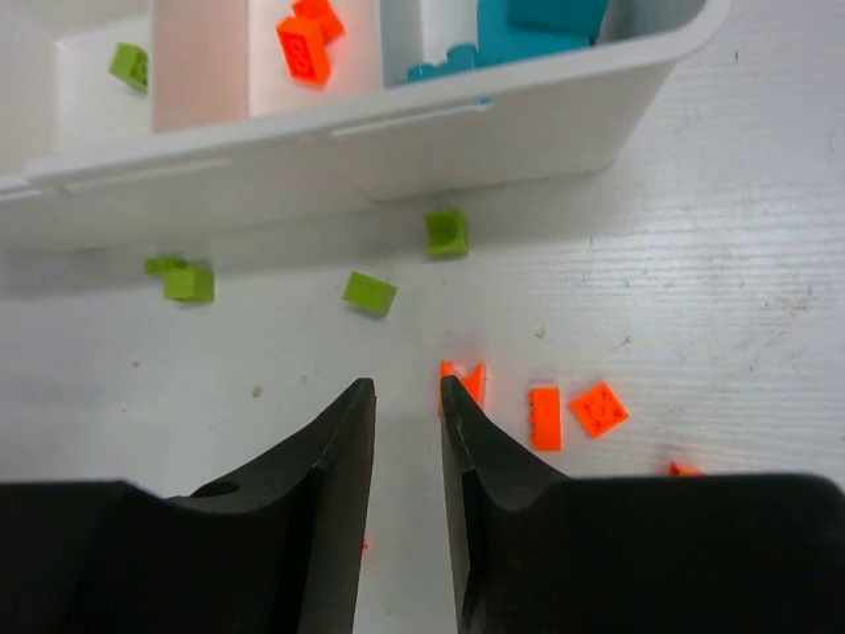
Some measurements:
If the green lego at <127, 66> is dragged toward the lime-green brick at <371, 293>, which side of the green lego at <127, 66> trails, right or left?
left
If the green lego at <127, 66> drifted to the right in the image and the small orange-red plastic brick at <600, 410> didn't move, would the two get closer horizontally?
yes
If the goal is to get the small orange-red plastic brick at <600, 410> nearer the photo's vertical midline, should I tap its right or left side?
right
